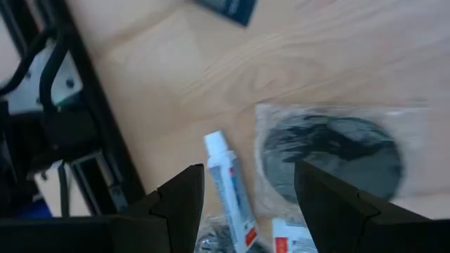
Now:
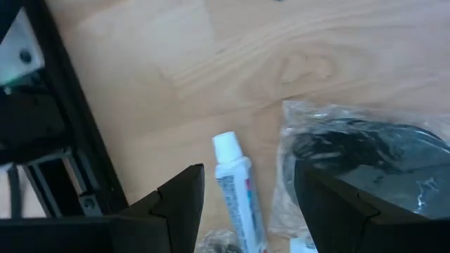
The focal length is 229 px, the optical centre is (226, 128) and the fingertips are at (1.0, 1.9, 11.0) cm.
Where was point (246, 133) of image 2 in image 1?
[230, 131]
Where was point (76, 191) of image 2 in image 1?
[107, 184]
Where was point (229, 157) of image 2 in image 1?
[217, 151]
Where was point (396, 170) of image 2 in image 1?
[350, 155]
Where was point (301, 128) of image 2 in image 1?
[271, 124]
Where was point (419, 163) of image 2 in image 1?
[366, 149]
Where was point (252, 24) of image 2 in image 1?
[229, 46]
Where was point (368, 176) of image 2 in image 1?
[328, 162]
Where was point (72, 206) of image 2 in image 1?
[104, 196]
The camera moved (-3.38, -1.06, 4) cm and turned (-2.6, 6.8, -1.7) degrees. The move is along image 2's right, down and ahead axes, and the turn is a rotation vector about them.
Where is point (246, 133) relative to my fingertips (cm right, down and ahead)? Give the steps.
In image 1: (230, 131)
Lens distortion: small
With the camera's turn undone = (230, 131) rotated by (2.6, -6.8, 1.7) degrees = (203, 120)
Parallax in x = 203 − 246 = -43 px
Pixels from centre = 203 − 226 = -23 px
Depth = (focal length × move right − pixels from centre × move ahead) / parallax = (229 × (-3.38) − (-23) × 4) / (-43) = (-774.02 − (-92)) / (-43) = -682.02 / (-43) = 15.9 cm
Right of the camera = (x − centre x) × depth / focal length = (246 − 226) × 15.9 / 229 = 1.4 cm
Down from the camera = (y − centre y) × depth / focal length = (133 − 128) × 15.9 / 229 = 0.3 cm
Offset = (right, down, depth) − fingertips = (1.4, 0.3, 15.9) − (1.0, 1.9, 11.0) = (0.4, -1.6, 4.9) cm
Between the fingers? no
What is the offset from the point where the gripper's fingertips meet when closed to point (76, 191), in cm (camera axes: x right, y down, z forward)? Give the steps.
In image 1: (107, 184)
Lens distortion: small, but the shift is too small to rely on once the turn is undone
Estimated depth ≈ 20.4 cm
Right of the camera ≈ -13.5 cm
Down from the camera ≈ 5.7 cm
Offset = (right, down, depth) − fingertips = (-13.5, 5.7, 20.4) − (1.0, 1.9, 11.0) = (-14.5, 3.8, 9.4) cm
Between the fingers? no
